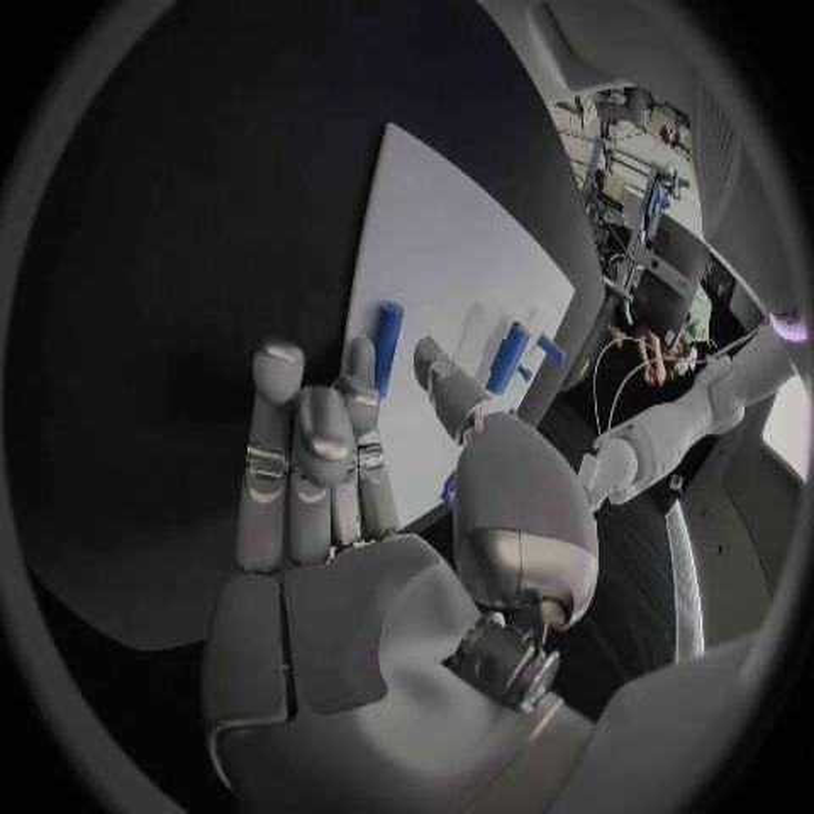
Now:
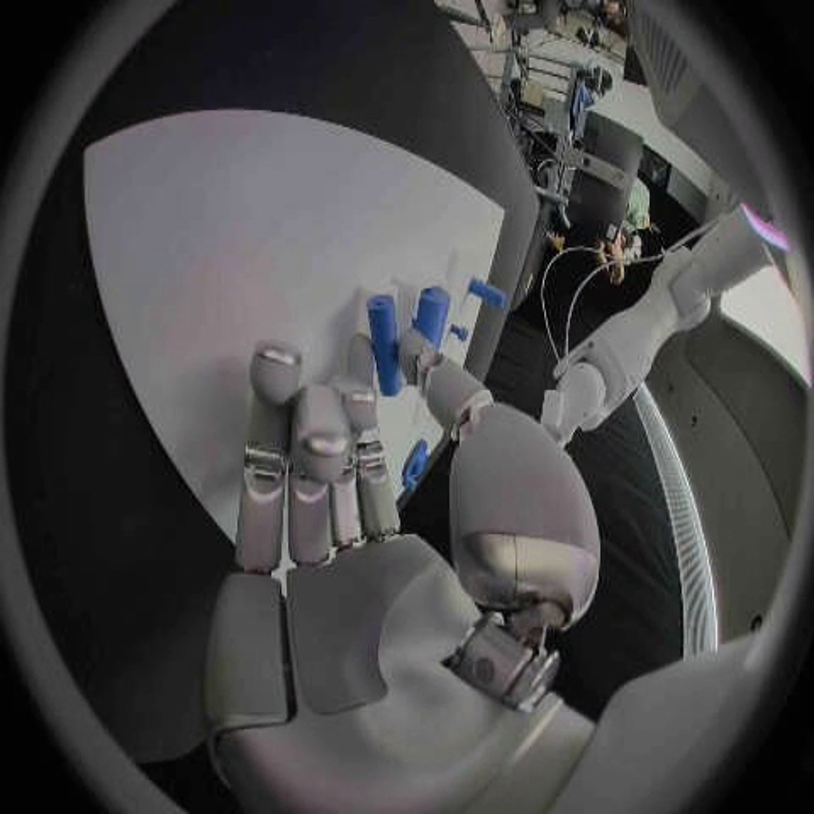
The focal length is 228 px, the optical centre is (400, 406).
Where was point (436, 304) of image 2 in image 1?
[522, 332]
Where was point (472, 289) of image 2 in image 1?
[540, 342]
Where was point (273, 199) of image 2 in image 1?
[458, 223]
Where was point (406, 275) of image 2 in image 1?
[503, 308]
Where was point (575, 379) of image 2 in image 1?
[612, 452]
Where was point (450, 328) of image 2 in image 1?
[518, 366]
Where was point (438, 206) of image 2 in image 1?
[532, 268]
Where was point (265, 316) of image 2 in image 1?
[433, 286]
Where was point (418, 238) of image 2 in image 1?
[516, 285]
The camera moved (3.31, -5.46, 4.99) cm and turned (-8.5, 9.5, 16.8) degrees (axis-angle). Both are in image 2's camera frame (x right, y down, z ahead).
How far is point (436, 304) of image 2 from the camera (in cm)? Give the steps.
Match in image 1: (522, 332)
Lens distortion: too large to triangulate
Estimated depth ≈ 14.0 cm
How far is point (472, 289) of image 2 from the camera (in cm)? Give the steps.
Match in image 1: (540, 342)
Lens distortion: too large to triangulate
Estimated depth ≈ 23.9 cm
